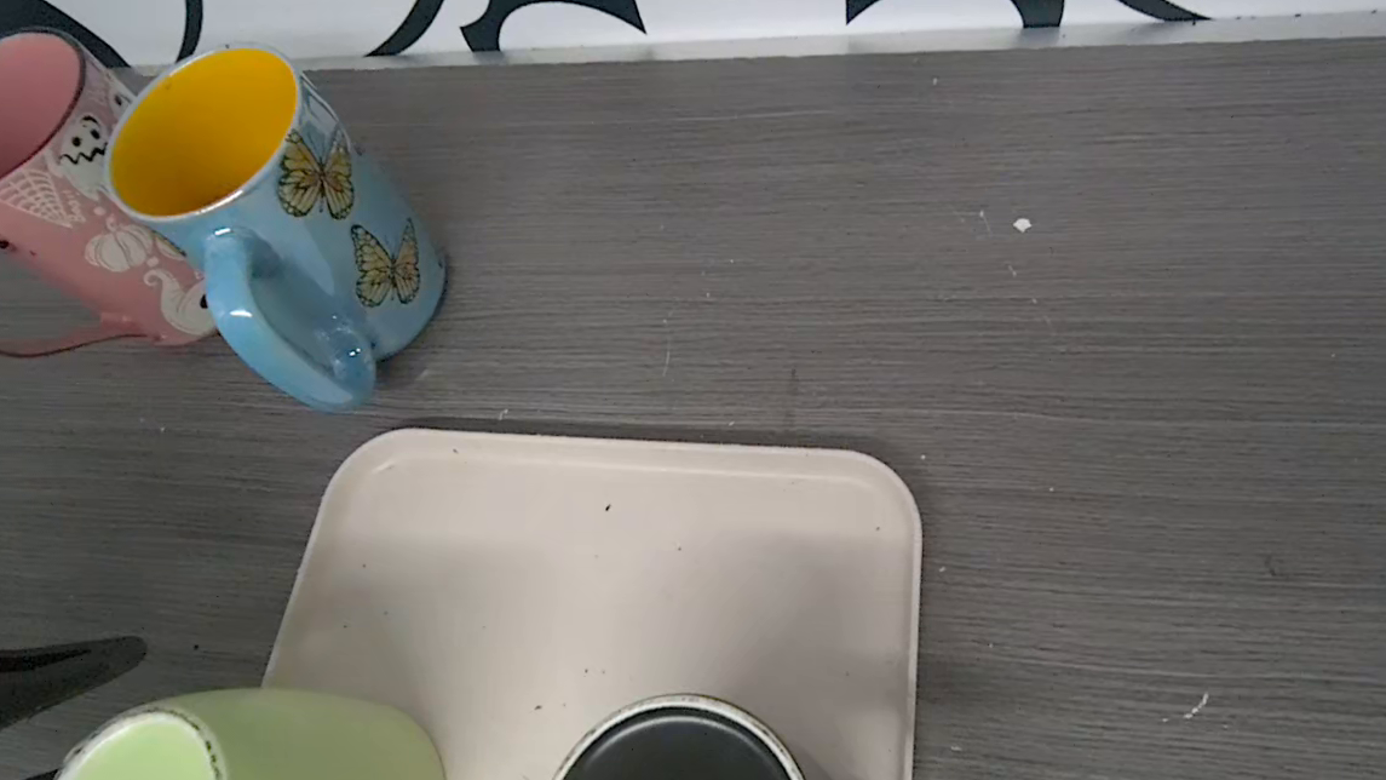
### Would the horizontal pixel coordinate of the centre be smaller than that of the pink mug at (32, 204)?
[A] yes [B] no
B

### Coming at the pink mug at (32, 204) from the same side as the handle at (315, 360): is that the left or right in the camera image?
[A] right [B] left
A

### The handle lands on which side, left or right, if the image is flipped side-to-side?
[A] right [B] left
A

